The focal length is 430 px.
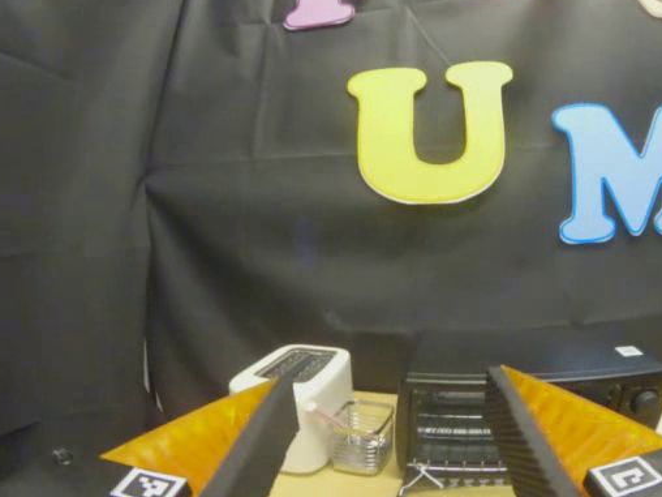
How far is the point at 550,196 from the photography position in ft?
2.394

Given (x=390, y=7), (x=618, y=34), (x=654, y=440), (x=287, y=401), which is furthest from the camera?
(x=390, y=7)

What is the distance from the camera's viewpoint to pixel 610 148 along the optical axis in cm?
68.6

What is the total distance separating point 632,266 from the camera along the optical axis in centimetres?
66.9

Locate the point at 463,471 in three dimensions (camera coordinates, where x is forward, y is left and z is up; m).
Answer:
(0.478, -0.166, -0.356)

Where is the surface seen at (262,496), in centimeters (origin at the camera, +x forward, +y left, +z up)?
(10.5, 2.3, -8.6)

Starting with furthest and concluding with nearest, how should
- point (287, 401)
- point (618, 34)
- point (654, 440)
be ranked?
point (618, 34) → point (287, 401) → point (654, 440)

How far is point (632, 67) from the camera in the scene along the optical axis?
2.166ft

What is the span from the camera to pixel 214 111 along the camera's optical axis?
951 millimetres

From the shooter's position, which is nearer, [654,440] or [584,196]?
[654,440]

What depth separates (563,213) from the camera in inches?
28.38

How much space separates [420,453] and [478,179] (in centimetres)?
57.2

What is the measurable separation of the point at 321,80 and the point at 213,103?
0.284m

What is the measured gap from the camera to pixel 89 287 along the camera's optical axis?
74.1 cm

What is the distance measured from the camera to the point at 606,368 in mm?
420

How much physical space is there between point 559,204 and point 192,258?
81.7 cm

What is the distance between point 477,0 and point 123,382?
129.4cm

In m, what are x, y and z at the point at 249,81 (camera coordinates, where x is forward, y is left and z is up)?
(0.955, 0.215, 0.465)

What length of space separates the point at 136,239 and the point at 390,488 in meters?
0.755

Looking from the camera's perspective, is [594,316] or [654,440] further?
[594,316]

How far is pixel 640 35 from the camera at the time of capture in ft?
2.124

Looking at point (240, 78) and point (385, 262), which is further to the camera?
point (240, 78)

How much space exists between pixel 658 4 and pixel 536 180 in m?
0.671
